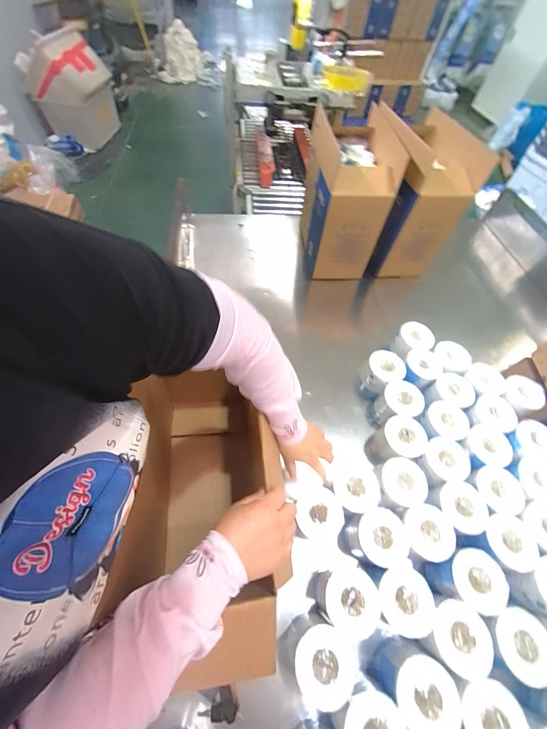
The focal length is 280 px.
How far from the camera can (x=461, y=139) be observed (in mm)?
1057

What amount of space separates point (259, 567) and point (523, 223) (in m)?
1.917

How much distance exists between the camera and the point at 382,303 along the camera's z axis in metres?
1.148

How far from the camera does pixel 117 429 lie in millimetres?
228

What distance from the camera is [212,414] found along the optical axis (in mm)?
772

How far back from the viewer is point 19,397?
5.62 inches

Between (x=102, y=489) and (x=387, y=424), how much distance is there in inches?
25.59

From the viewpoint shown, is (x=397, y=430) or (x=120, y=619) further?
(x=397, y=430)

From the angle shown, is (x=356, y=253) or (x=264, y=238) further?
(x=264, y=238)

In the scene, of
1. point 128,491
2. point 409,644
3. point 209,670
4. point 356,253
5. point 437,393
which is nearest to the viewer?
point 128,491

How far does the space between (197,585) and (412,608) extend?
1.493 feet

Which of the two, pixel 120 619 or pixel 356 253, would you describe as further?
pixel 356 253

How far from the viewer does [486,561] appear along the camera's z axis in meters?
0.553

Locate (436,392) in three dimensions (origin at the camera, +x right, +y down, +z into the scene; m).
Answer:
(0.448, 0.078, 0.770)

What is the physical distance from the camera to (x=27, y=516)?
0.170m

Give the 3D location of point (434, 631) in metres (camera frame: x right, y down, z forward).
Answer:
(0.290, 0.480, 0.502)

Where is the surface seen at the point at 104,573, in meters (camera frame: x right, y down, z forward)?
(-0.146, 0.181, 0.238)

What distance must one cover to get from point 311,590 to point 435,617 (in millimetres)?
236

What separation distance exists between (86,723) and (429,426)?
0.754m

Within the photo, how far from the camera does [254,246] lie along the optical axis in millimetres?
1367

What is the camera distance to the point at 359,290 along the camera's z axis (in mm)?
1189

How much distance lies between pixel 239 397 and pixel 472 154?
4.190 ft

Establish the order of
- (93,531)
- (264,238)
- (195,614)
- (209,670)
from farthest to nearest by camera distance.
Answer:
(264,238), (209,670), (195,614), (93,531)
